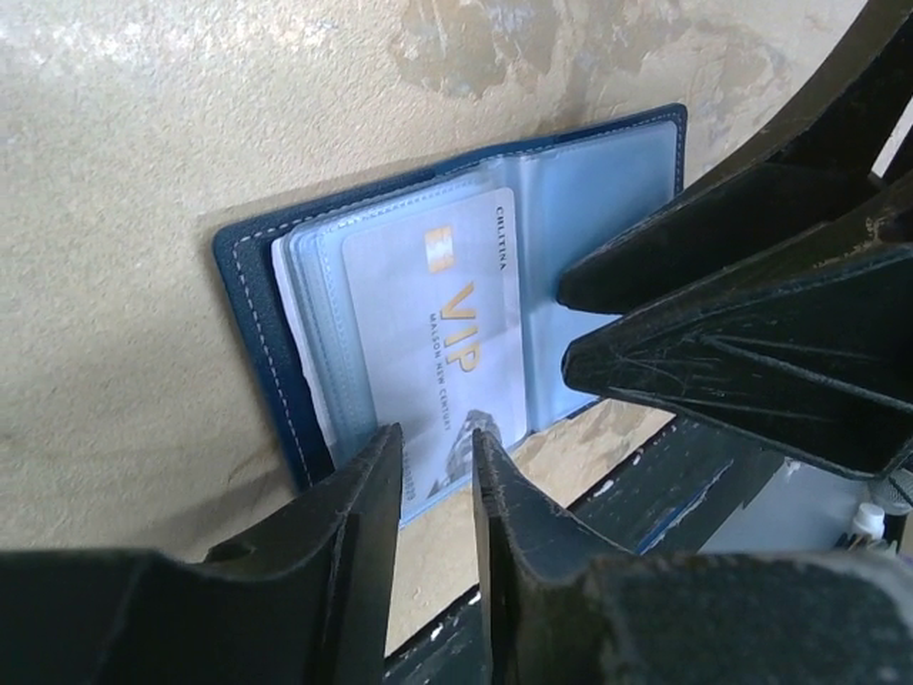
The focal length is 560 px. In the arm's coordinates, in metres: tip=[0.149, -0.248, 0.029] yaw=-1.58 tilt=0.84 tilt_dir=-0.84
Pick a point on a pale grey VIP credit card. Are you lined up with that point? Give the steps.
Pale grey VIP credit card: at (435, 321)
Spot straight below the gripper: (411, 424)
Offset right in the picture ≈ 0.008 m
Offset up in the picture ≈ 0.028 m
Picture right, in the arm's axes = (cos(yaw), sin(yaw)) = (cos(-1.58), sin(-1.58)) = (-0.009, -1.000)
Picture up, in the arm's axes = (-sin(yaw), cos(yaw)) = (1.000, -0.009)
Move = offset right · picture right + offset up · picture up = 0.008 · (-0.009, -1.000) + 0.028 · (1.000, -0.009) = (0.028, -0.008) m
Goal = tip + move = (0.149, -0.248) + (0.028, -0.008) = (0.177, -0.256) m
Length of the move = √(0.028² + (-0.008)²) = 0.029 m
Lined up (within 0.02 m)? 0.029 ≥ 0.02, so no
